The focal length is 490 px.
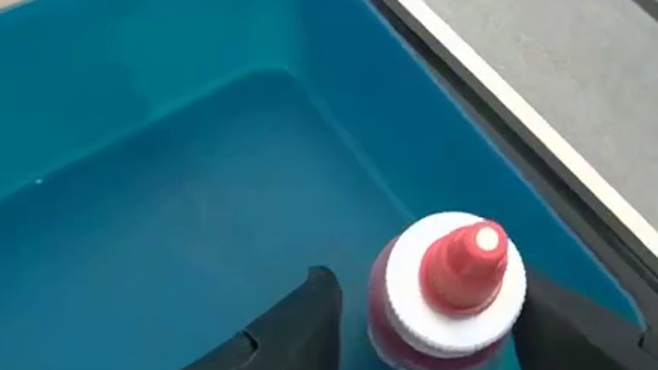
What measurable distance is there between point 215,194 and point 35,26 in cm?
8.1

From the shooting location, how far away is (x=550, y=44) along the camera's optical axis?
1364 mm

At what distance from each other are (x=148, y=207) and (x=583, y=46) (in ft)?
4.88

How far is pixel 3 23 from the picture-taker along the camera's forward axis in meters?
0.15

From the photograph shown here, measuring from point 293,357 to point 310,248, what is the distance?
12.8 cm

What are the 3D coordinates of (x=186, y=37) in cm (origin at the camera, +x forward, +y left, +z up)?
(19.0, 5.3, 5.5)

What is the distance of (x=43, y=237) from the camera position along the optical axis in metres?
0.19

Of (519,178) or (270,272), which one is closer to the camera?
(519,178)

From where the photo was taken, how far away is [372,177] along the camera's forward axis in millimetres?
209

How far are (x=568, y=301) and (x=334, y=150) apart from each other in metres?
0.14

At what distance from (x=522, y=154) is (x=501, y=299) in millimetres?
131

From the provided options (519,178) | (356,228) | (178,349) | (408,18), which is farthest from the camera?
(408,18)

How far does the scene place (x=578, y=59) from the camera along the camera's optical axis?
1349 mm

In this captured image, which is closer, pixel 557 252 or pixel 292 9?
pixel 557 252

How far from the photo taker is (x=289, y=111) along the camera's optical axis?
0.22 m

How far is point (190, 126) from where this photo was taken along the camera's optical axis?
0.21 metres

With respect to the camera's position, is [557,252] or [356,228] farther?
[356,228]

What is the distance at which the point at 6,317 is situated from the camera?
17.9 centimetres

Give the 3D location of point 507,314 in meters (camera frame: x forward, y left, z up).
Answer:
(0.087, -0.033, -0.024)

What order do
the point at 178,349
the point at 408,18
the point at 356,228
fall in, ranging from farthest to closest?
the point at 408,18, the point at 356,228, the point at 178,349

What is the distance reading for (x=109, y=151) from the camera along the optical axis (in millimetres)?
206

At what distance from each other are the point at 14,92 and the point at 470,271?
6.15 inches

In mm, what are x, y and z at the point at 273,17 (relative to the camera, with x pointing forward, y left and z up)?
(202, 22, 67)
